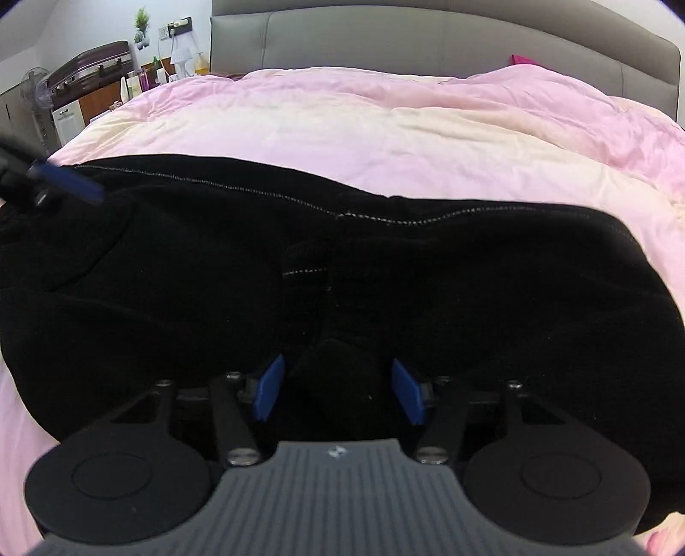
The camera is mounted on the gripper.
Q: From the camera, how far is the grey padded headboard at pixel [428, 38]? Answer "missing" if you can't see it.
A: That's 75.9cm.
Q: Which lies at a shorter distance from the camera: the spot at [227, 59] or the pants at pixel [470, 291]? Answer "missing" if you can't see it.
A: That's the pants at pixel [470, 291].
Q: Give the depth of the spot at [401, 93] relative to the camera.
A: Somewhere near 48.6cm.
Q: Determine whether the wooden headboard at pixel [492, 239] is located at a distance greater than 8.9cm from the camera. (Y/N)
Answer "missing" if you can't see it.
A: missing
